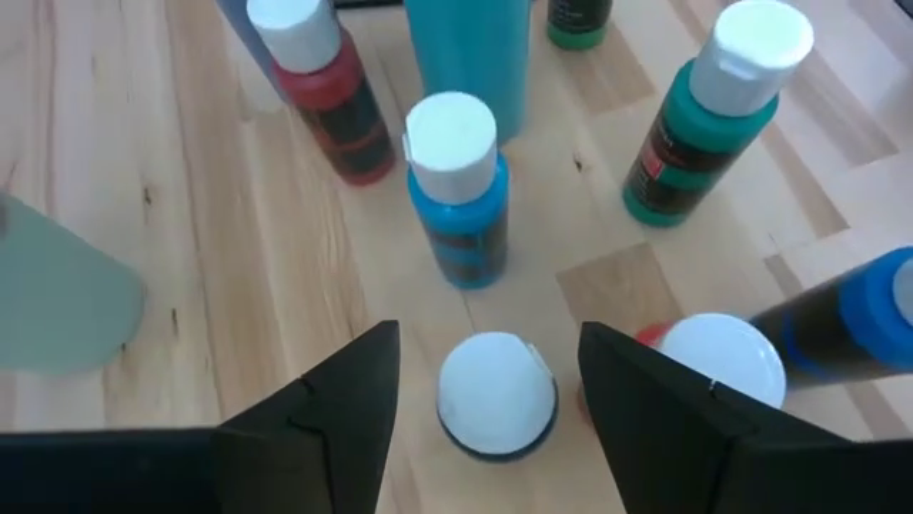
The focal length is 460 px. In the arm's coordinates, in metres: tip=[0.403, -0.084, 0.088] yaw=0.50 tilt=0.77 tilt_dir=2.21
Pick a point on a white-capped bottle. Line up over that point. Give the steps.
White-capped bottle: pixel (494, 396)
Spot straight below the gripper: (504, 349)
Gap right in the image ≈ -0.003 m
Gap up in the image ≈ -0.012 m
Image right, in the arm's axes = (cos(yaw), sin(yaw)) = (cos(0.50), sin(0.50)) = (0.878, 0.479)
Image up, in the arm's axes = (-sin(yaw), cos(yaw)) = (-0.479, 0.878)
Move = gap right * image right + gap up * image up = -0.003 * (0.878, 0.479) + (-0.012) * (-0.479, 0.878) = (0.003, -0.012) m
Goal = tip + move = (0.403, -0.084) + (0.003, -0.012) = (0.406, -0.096) m
Distance to move = sqrt(0.003^2 + (-0.012)^2) = 0.012 m
Lined up already (within 0.02 m)? 0.012 < 0.02, so yes
